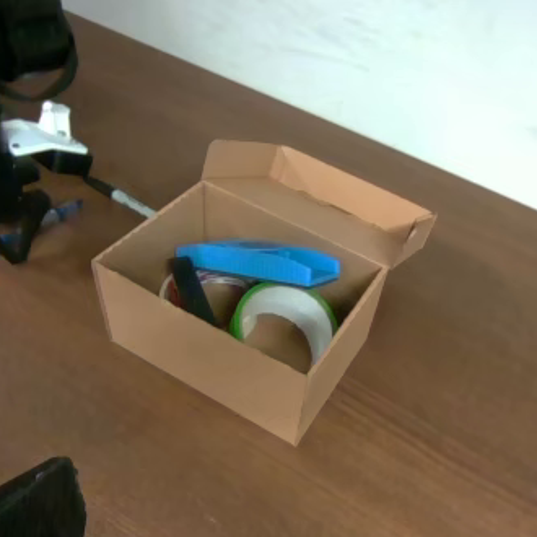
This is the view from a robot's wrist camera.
how far is the white tape roll at (x=295, y=303) in front of gripper along the direction its pointing
(A) 19.3 cm
(B) 34.3 cm
(C) 60.7 cm
Answer: (B)
To get my fingers lined up with the white tape roll at (x=295, y=303), which way and how far do I move sideways?
(A) right 4.0 cm
(B) left 4.0 cm
Answer: (B)
